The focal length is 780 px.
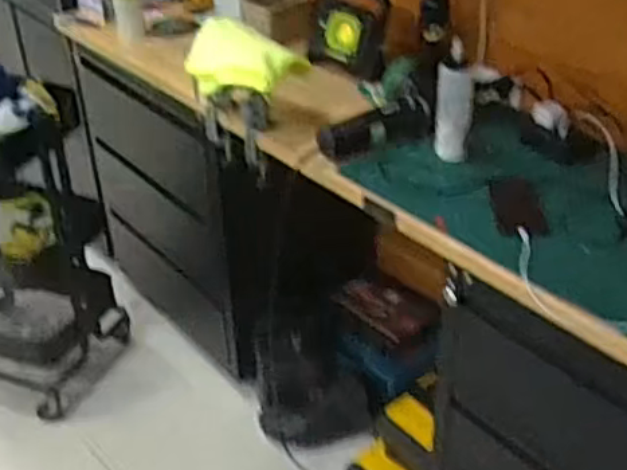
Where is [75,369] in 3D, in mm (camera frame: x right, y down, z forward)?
(-606, 346, 2083)

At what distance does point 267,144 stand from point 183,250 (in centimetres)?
80.8

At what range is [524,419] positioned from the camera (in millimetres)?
1247

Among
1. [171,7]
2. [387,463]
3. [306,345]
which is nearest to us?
[387,463]

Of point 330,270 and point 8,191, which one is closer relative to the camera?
point 330,270

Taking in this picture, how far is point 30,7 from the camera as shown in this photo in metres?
2.272

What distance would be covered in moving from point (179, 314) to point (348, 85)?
1.042 metres

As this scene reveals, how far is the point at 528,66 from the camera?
5.087ft

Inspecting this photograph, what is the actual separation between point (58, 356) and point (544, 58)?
1.391 meters

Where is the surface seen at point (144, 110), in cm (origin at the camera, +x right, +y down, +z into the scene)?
(-43.7, -32.4, 208.2)

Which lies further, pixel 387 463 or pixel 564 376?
pixel 387 463

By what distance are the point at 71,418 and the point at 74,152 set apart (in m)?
0.721

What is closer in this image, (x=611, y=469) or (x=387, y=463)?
(x=611, y=469)

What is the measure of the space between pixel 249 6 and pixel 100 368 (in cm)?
102.0

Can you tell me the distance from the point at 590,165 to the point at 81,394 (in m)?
1.418

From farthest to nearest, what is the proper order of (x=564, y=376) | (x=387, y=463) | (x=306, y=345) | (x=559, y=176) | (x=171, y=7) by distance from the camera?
1. (x=171, y=7)
2. (x=306, y=345)
3. (x=387, y=463)
4. (x=559, y=176)
5. (x=564, y=376)

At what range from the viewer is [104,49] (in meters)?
2.024

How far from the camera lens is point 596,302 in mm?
1084

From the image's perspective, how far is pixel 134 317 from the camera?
8.032 ft

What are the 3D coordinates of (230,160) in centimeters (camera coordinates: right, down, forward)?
(-17.1, -15.5, 164.4)

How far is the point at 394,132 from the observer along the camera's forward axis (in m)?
1.411

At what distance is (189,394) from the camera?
7.409 ft

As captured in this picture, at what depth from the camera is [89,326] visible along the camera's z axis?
2091 mm
